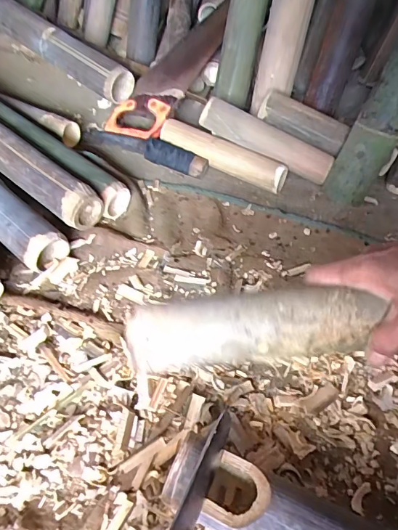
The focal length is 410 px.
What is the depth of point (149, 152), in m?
0.809
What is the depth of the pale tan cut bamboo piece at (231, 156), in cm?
80.3
